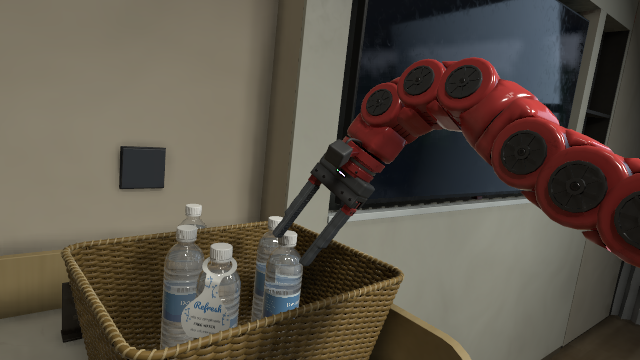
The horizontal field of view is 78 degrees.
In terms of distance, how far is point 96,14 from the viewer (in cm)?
78.9

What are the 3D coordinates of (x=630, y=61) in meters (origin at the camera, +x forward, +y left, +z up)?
(2.348, -1.852, 0.707)

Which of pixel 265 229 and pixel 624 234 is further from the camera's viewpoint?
pixel 265 229

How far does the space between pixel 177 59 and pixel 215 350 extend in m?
0.70

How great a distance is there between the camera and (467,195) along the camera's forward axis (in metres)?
1.56

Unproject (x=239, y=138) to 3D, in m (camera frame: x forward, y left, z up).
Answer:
(1.031, 0.211, 0.109)

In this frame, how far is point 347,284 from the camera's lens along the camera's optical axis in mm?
731

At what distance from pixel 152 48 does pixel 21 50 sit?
0.768ft

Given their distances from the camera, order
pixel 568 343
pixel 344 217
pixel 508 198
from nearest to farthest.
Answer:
pixel 344 217
pixel 508 198
pixel 568 343

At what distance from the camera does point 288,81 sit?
99.3cm

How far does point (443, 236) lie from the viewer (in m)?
1.47

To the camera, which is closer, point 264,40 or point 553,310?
point 264,40

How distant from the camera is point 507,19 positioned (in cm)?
149.8

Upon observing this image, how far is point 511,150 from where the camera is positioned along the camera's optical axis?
0.39 m

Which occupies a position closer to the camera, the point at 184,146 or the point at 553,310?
the point at 184,146

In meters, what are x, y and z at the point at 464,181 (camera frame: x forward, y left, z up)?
(1.528, -0.561, -0.006)

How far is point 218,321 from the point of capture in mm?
542

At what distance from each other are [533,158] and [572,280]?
8.459 feet

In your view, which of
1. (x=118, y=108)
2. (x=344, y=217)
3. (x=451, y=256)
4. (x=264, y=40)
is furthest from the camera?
(x=451, y=256)

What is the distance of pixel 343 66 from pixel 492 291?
1338 millimetres

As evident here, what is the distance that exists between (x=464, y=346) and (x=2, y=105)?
1815mm

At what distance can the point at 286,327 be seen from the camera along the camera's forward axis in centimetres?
47.8

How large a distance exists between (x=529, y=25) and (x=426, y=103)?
1.45 m
